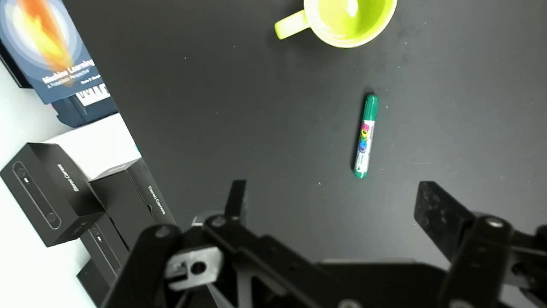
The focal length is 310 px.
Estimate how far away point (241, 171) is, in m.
0.484
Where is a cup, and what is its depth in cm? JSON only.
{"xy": [346, 22], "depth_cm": 38.2}
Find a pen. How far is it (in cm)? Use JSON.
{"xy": [371, 101], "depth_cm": 40.9}
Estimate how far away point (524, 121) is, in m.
0.417
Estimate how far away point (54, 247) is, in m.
0.759
